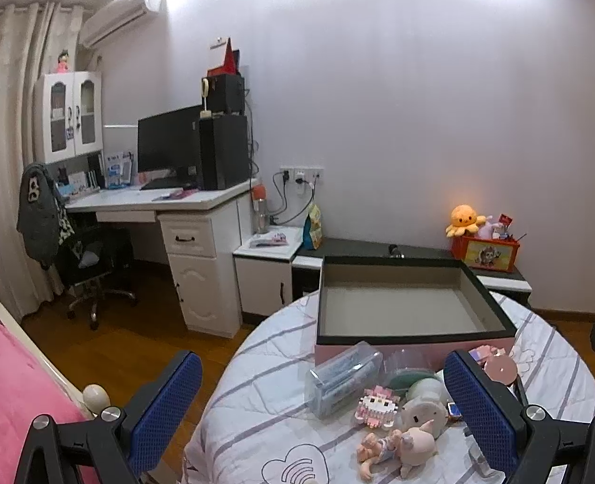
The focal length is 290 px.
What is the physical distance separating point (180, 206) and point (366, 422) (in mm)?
1170

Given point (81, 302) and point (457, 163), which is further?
point (81, 302)

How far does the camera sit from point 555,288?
4.194ft

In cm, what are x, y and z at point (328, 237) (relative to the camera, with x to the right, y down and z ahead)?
(17.6, -2.6, 163.7)

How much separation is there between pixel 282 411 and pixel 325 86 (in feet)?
4.850

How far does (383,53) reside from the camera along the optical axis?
121.6 centimetres

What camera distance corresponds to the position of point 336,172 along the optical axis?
1.511 meters

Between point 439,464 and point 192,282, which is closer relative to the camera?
point 439,464

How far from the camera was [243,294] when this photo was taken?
148.7cm

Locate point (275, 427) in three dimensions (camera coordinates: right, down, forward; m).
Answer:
(-0.027, 0.194, 0.263)

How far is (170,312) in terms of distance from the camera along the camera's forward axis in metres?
1.659

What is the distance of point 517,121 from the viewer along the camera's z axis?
110.7cm

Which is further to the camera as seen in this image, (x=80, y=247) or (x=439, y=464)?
(x=80, y=247)

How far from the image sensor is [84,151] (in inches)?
70.14

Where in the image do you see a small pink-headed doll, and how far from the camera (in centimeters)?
[398, 448], 20.6 centimeters

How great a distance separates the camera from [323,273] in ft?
1.756

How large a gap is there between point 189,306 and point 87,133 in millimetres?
1685

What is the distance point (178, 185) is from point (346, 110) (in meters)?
0.989
